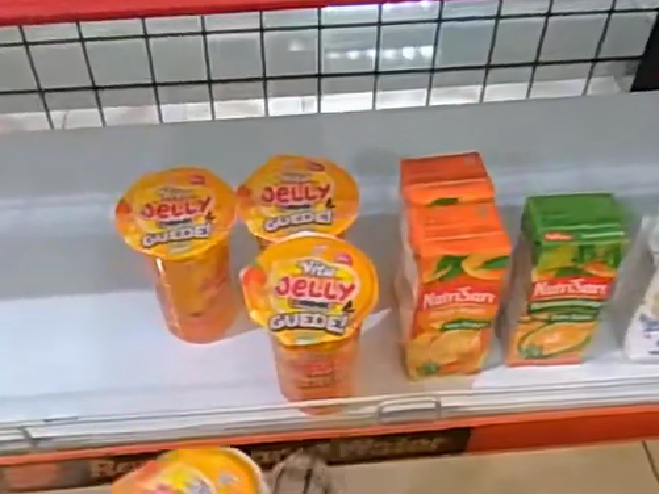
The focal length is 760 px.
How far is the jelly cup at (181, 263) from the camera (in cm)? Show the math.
Opposite edges: (182, 168), (182, 341)
True span ≈ 11.1 cm
Span in the image = 341 - 168 = 173 px
Distance = focal length × true span / span in the image = 760 × 11.1 / 173 = 48.8 cm
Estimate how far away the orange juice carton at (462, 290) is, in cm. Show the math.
Opposite edges: (456, 204), (455, 375)
True span ≈ 10.4 cm
Span in the image = √((456 - 455)² + (375 - 204)²) = 171 px
Distance = focal length × true span / span in the image = 760 × 10.4 / 171 = 46.2 cm
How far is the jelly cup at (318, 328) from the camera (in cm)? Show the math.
Opposite edges: (310, 234), (310, 402)
True span ≈ 9.8 cm
Span in the image = 402 - 234 = 168 px
Distance = focal length × true span / span in the image = 760 × 9.8 / 168 = 44.3 cm
